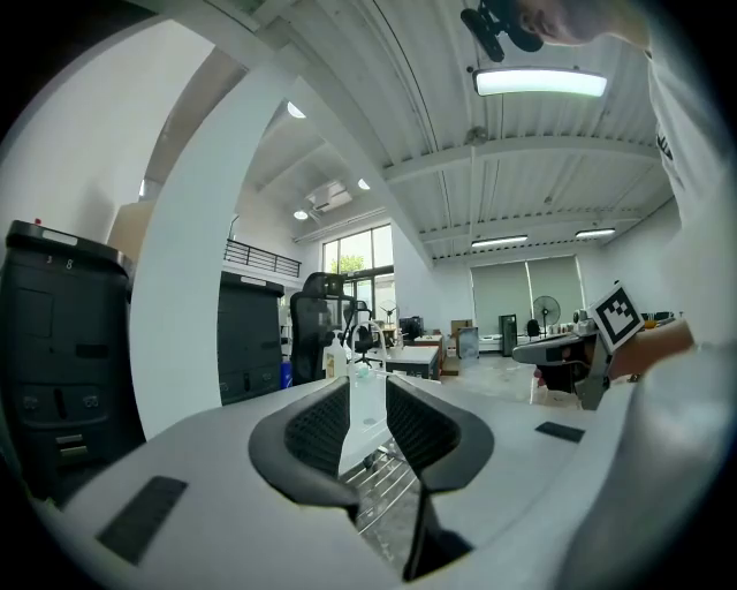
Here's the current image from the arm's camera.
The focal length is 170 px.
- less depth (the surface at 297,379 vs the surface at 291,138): the surface at 297,379
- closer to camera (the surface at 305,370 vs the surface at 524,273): the surface at 305,370
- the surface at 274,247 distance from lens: 6.48 meters
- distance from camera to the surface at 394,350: 1.61 meters
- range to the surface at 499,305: 4.57 meters
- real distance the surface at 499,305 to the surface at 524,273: 1.33 meters
